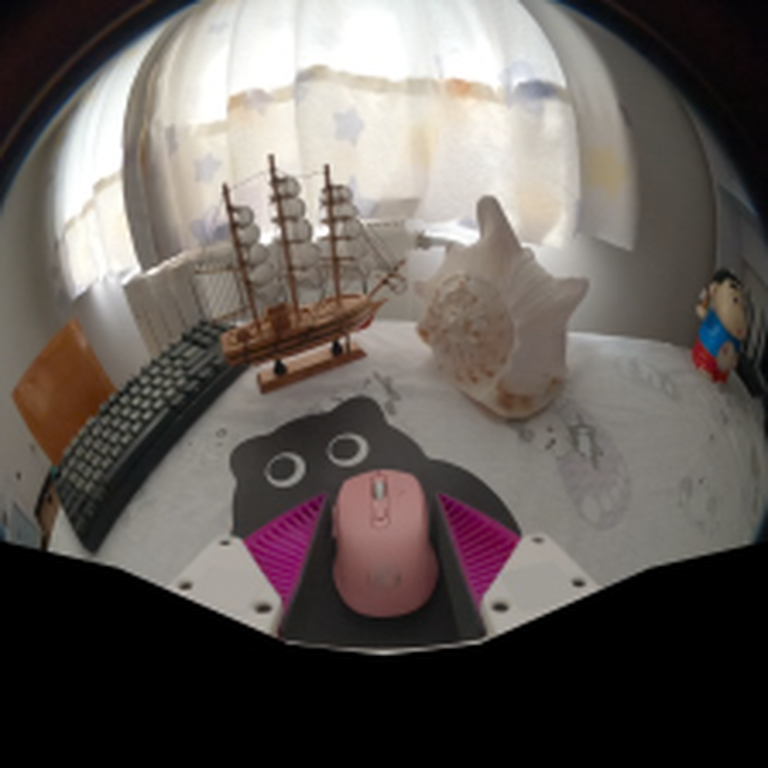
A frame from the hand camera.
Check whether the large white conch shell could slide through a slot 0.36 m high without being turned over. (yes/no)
Yes
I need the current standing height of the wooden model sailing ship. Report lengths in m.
About 0.210 m
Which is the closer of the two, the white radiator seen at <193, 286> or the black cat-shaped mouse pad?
The black cat-shaped mouse pad
